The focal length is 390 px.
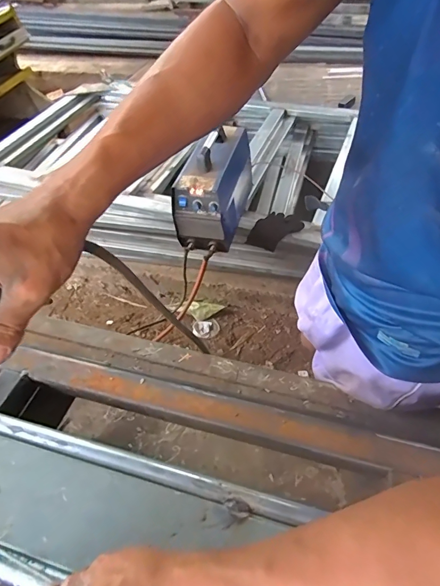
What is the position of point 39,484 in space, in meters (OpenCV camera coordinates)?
(-0.190, 0.203, 0.434)

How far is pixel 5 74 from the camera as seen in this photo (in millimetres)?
2309

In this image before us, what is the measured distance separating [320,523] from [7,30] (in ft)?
9.245

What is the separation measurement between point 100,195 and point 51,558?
1.117ft

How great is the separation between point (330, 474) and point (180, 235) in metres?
0.853

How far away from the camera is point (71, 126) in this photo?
83.05 inches

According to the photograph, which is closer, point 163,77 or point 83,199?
point 83,199

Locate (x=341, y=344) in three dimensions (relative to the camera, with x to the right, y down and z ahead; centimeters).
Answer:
(19.5, 8.1, 60.8)

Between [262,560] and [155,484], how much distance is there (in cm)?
16.7

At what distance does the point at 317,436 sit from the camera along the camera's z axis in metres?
0.448

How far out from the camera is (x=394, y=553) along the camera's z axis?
25.0 cm

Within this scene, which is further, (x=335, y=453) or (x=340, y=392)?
(x=340, y=392)

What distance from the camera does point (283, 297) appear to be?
1513 millimetres

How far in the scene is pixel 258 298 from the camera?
5.158 feet

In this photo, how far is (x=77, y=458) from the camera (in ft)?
1.469

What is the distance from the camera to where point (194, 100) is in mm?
333

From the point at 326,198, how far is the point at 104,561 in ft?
4.118

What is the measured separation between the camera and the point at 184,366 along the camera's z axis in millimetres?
693

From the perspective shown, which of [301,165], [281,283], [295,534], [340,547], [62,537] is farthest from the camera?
[301,165]

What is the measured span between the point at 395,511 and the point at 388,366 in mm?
236

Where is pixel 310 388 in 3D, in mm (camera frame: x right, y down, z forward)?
(151, 157, 633)

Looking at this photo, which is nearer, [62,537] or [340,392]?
[62,537]

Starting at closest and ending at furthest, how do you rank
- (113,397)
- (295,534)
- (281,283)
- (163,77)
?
1. (295,534)
2. (163,77)
3. (113,397)
4. (281,283)
